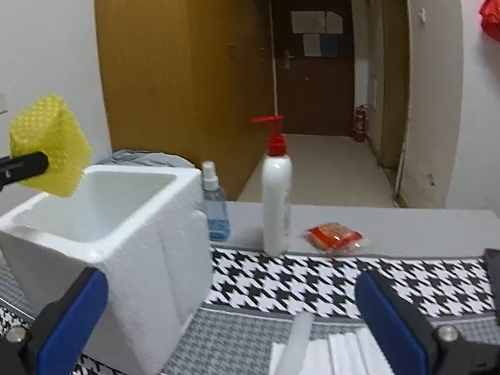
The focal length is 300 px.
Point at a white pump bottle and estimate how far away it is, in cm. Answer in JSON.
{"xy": [276, 204], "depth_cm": 39.4}
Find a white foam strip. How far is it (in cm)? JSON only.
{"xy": [293, 354], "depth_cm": 25.9}
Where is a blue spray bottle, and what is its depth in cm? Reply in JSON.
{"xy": [214, 211], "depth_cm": 46.9}
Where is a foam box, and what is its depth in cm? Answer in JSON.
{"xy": [142, 282], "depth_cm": 22.5}
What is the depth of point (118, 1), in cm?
131.6
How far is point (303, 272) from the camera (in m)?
0.389
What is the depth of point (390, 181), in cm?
235.7
